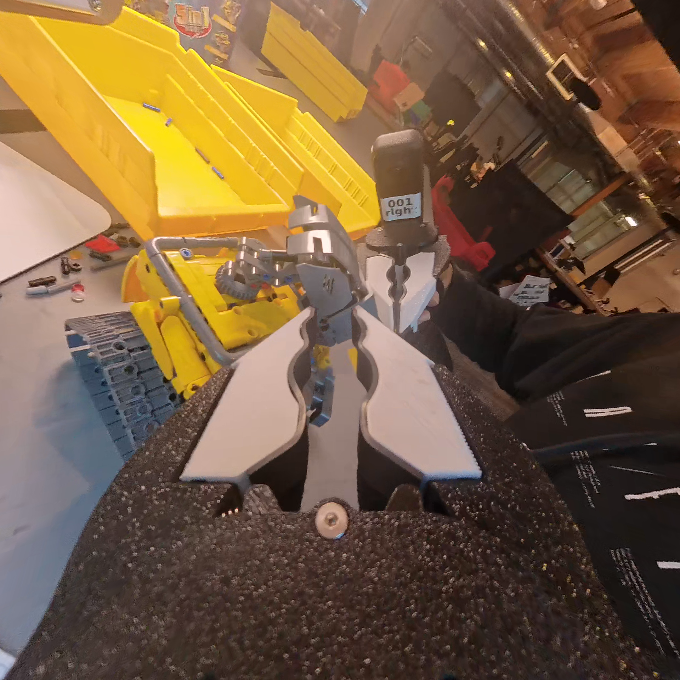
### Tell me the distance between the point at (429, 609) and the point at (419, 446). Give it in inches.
1.2 inches.

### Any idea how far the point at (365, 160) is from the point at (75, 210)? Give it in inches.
29.7 inches.

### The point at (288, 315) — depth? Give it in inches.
7.2 inches.

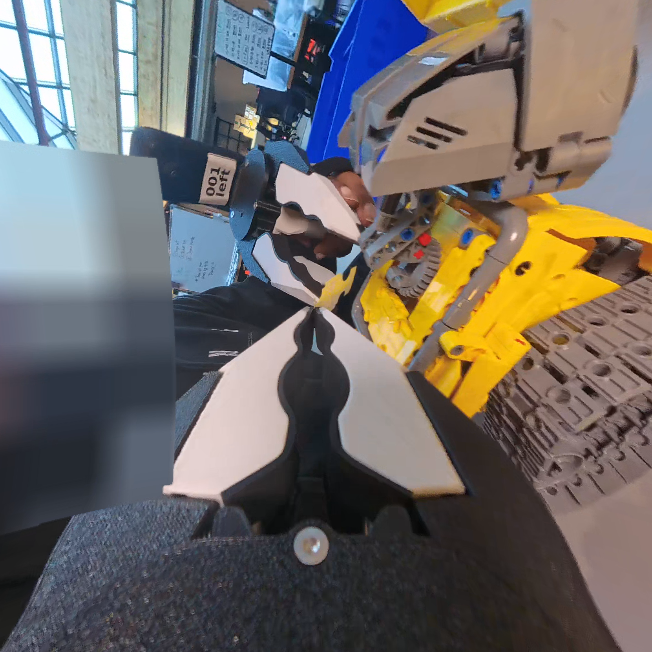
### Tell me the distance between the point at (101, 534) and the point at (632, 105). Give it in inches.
11.9 inches.

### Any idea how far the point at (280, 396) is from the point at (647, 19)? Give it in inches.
11.8 inches.

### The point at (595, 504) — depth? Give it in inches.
6.3 inches.

